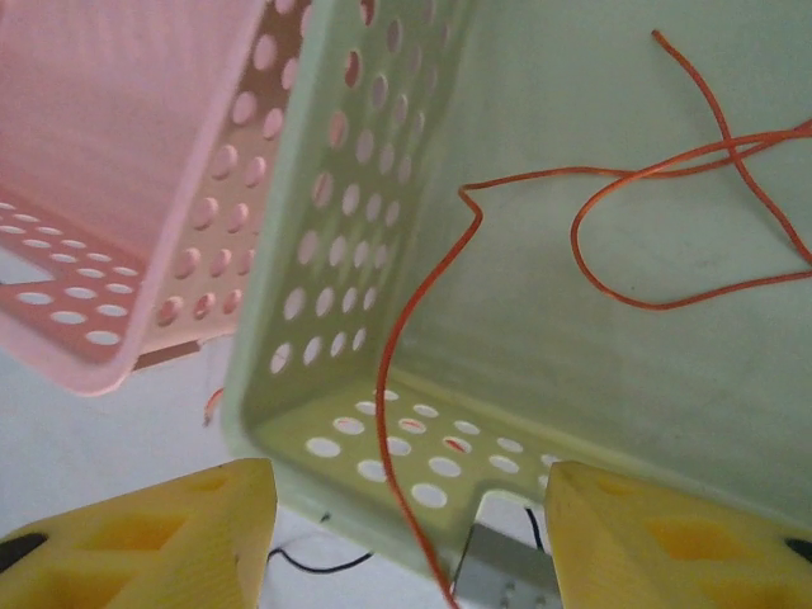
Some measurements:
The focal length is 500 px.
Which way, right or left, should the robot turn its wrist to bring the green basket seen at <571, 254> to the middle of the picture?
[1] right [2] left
1
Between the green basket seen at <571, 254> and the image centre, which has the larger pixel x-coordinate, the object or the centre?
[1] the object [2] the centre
1
